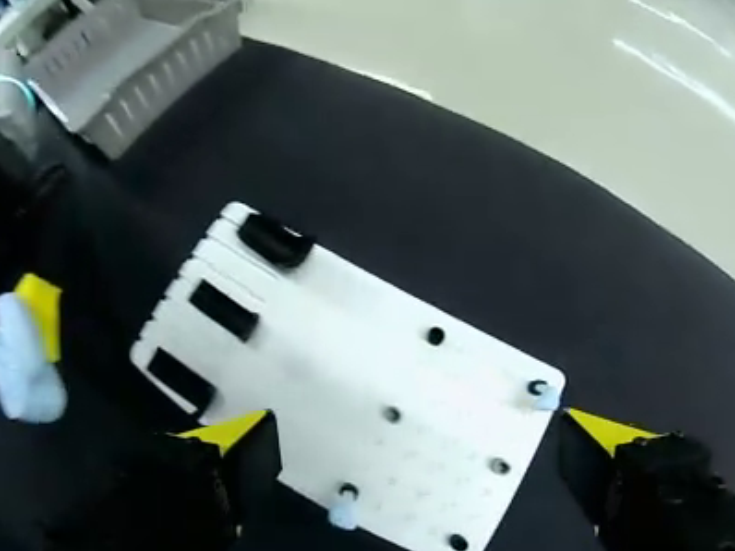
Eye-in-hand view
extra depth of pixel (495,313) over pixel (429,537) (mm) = 58
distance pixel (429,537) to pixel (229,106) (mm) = 428
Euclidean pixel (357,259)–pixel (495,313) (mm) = 111
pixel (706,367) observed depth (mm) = 244
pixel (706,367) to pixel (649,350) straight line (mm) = 74
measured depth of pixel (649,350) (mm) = 255
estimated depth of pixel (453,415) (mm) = 246
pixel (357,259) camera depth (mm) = 296
